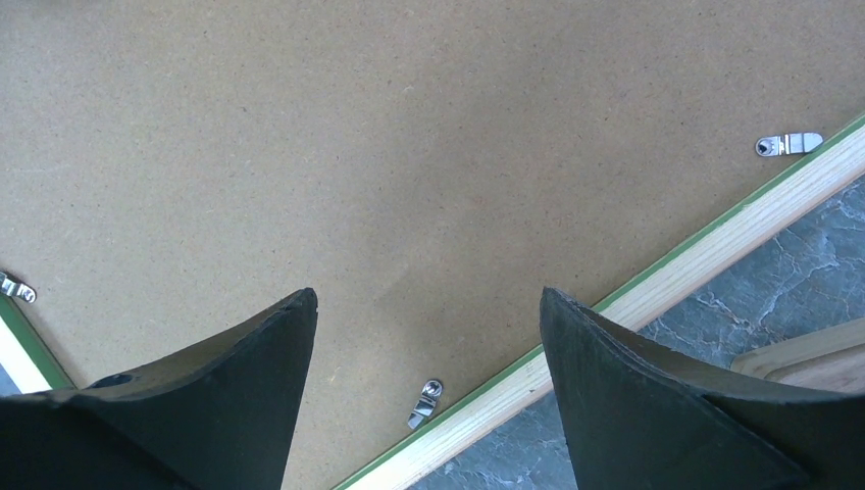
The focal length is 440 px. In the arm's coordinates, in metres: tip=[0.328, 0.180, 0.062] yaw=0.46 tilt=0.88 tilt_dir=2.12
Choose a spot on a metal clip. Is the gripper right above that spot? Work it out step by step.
Metal clip: at (791, 143)
Where the gripper would land: (438, 284)
Offset right in the image ≈ 0.136 m
Offset up in the image ≈ 0.056 m
Image right, in the arm's axes = (cos(yaw), sin(yaw)) = (cos(0.46), sin(0.46)) = (0.896, 0.444)
Image up, in the arm's axes = (-sin(yaw), cos(yaw)) = (-0.444, 0.896)
Move = offset right * image right + offset up * image up = 0.136 * (0.896, 0.444) + 0.056 * (-0.444, 0.896) = (0.097, 0.111) m
Goal = tip + move = (0.328, 0.180) + (0.097, 0.111) = (0.425, 0.291) m
Distance to move = sqrt(0.097^2 + 0.111^2) = 0.147 m
Lined up (within 0.02 m)? 0.147 >= 0.02, so no
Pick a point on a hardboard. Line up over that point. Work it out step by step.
Hardboard: at (421, 157)
Where the gripper would land: (438, 284)
Offset right in the image ≈ -0.006 m
Offset up in the image ≈ 0.055 m
Image right, in the arm's axes = (cos(yaw), sin(yaw)) = (cos(0.46), sin(0.46)) = (0.896, 0.444)
Image up, in the arm's axes = (-sin(yaw), cos(yaw)) = (-0.444, 0.896)
Move = offset right * image right + offset up * image up = -0.006 * (0.896, 0.444) + 0.055 * (-0.444, 0.896) = (-0.030, 0.047) m
Goal = tip + move = (0.328, 0.180) + (-0.030, 0.047) = (0.298, 0.227) m
Distance to move = sqrt((-0.030)^2 + 0.047^2) = 0.056 m
Lined up already (within 0.02 m)? 0.056 >= 0.02, so no
